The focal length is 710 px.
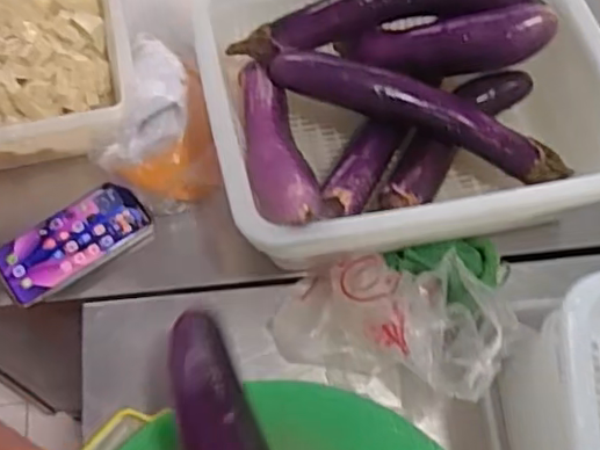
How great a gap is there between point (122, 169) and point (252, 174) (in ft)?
0.57

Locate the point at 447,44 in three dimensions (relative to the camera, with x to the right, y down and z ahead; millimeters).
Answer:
(150, -184, 727)

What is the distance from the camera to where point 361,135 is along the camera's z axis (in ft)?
2.41

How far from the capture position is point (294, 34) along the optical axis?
2.430 ft

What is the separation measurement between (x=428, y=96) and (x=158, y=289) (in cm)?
33.6

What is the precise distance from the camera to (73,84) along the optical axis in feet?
2.56

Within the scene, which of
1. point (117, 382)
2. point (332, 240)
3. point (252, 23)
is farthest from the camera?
point (252, 23)

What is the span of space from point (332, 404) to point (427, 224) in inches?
7.03

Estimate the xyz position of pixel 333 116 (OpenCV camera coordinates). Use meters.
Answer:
(0.037, -0.120, 0.781)

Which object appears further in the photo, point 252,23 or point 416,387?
point 252,23

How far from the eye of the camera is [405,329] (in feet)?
1.98

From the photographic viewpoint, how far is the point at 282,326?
27.16 inches

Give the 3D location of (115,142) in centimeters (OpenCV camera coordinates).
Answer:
(-18.7, -8.4, 70.2)

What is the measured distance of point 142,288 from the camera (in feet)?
2.37

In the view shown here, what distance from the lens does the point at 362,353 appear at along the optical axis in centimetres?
64.5

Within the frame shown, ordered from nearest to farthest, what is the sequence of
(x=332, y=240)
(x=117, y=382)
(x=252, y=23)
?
(x=332, y=240) < (x=117, y=382) < (x=252, y=23)

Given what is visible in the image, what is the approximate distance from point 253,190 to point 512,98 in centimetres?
33.5

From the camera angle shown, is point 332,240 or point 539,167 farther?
point 539,167

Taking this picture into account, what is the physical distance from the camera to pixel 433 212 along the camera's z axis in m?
0.61

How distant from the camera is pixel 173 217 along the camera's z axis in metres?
0.76

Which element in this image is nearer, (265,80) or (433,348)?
(433,348)

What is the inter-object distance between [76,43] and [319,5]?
293 millimetres

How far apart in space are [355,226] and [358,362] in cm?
13.5
